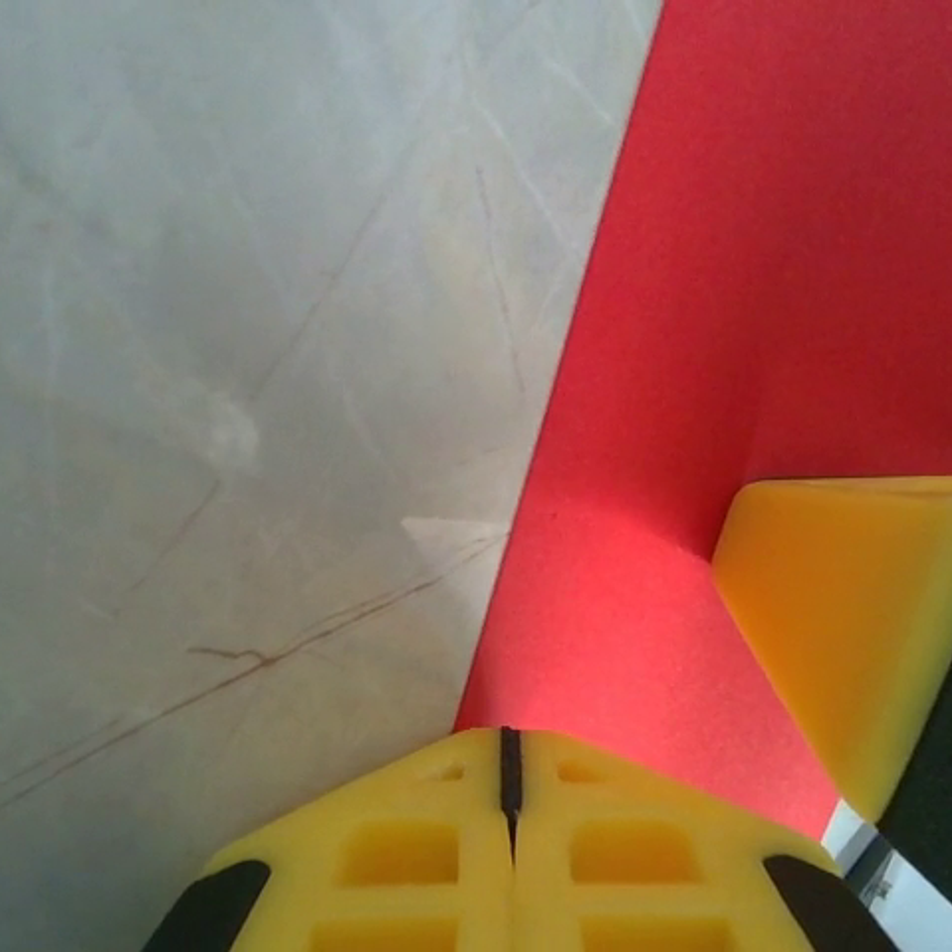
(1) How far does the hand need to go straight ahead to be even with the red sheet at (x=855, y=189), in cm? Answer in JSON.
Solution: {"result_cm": 3.4}
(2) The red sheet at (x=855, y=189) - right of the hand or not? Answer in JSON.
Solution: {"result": true}
